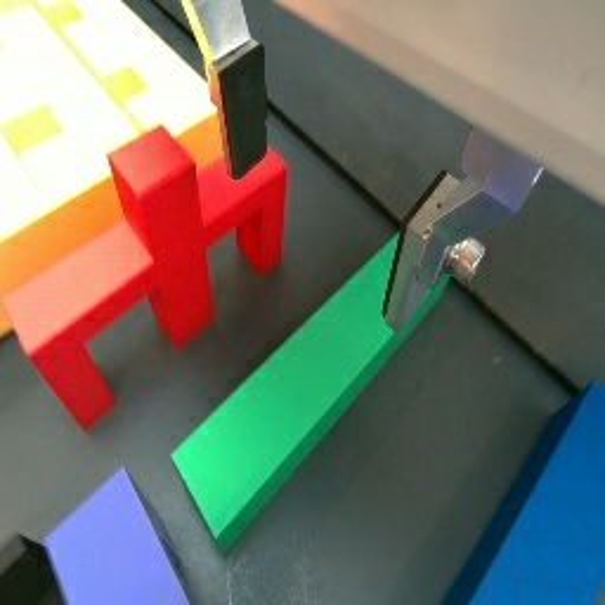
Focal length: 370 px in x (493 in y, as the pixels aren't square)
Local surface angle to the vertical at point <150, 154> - 90 deg
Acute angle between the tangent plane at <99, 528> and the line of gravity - 89 deg
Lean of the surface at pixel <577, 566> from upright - 88 deg
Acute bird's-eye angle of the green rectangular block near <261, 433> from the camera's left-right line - 42 deg
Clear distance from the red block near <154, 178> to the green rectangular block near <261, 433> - 0.055 meters
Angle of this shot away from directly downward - 36 deg
